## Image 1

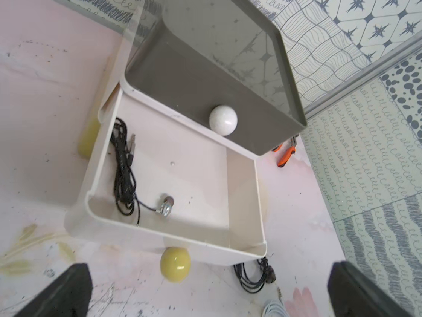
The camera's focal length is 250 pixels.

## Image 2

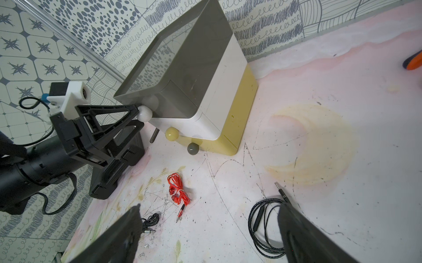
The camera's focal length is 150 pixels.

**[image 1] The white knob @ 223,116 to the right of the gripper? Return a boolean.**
True

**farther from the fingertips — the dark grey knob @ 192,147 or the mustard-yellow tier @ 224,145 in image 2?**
The dark grey knob

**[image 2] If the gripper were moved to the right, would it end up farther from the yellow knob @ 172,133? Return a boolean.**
True

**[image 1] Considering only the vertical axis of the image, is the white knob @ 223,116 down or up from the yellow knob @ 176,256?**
Up

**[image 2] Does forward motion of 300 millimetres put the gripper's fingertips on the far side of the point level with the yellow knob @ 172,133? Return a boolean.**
True

